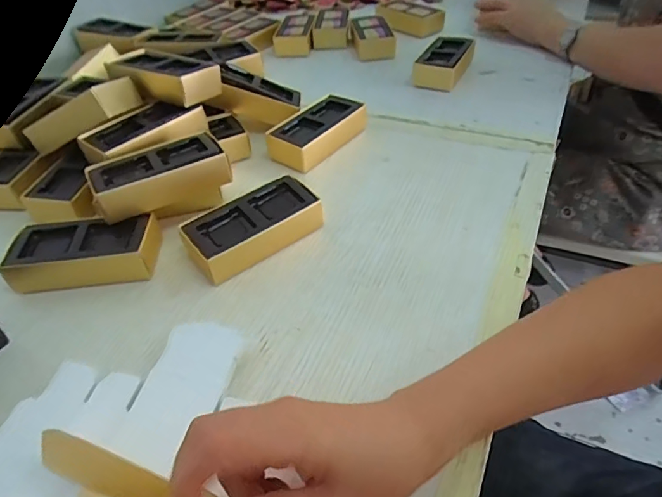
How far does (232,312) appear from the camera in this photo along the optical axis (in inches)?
14.23

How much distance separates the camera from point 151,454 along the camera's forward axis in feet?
0.903

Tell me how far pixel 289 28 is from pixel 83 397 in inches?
26.07

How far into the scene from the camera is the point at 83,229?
0.397m

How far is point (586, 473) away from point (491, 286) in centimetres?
22.3

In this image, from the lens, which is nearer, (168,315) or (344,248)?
(168,315)

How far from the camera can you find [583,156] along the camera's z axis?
0.826m

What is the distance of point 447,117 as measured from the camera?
617 millimetres

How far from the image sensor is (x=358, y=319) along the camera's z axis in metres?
0.350

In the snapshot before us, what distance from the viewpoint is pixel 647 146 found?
0.740m

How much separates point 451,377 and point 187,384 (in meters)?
0.172

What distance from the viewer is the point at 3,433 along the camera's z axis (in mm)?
280

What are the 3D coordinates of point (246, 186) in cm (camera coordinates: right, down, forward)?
(-9.1, -6.6, 49.5)

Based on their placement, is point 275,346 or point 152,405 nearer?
point 152,405

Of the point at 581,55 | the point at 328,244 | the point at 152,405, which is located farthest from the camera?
the point at 581,55

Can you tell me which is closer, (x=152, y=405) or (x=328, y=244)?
(x=152, y=405)

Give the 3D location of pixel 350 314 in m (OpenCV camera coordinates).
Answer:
(0.015, 0.050, 0.354)

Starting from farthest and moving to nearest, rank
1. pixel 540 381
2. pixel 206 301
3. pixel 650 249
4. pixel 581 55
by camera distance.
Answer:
pixel 650 249 → pixel 581 55 → pixel 206 301 → pixel 540 381

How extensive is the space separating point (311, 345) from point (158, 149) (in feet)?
0.786

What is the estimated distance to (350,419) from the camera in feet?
0.739

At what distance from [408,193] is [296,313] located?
0.173 meters

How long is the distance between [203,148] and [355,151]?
0.558 ft

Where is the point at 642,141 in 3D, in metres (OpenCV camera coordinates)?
(0.501, -0.172, 0.746)
